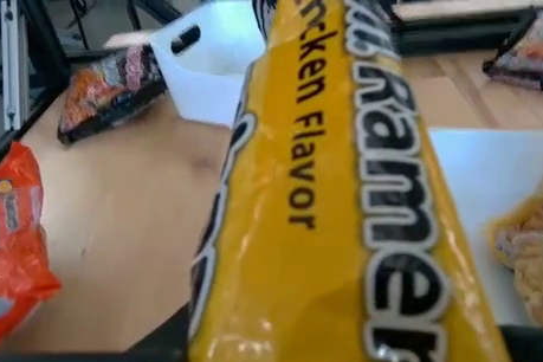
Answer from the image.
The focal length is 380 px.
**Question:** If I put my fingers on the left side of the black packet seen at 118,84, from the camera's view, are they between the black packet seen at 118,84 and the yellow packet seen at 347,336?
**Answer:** No.

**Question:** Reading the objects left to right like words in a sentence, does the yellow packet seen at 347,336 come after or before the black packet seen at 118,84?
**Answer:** After.

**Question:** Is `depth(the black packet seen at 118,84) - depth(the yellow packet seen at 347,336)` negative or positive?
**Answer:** Positive.

